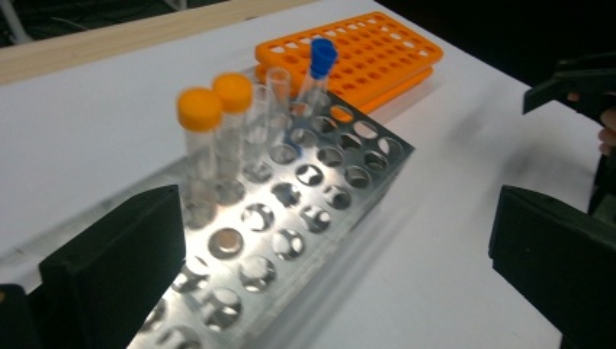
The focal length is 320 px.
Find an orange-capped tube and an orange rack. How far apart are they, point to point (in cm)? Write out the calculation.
Orange-capped tube: at (199, 103), depth ≈ 15.0 cm
Orange rack: at (388, 55), depth ≈ 38.7 cm
Gap in the image plane ≈ 18.8 cm
Depth gap = 38.7 − 15.0 = 23.7 cm
Distance = √(gap in the image plane² + depth gap²) = √(18.8² + 23.7²) = 30.3 cm
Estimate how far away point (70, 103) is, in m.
0.296
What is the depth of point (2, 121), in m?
0.268
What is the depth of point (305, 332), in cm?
21.4
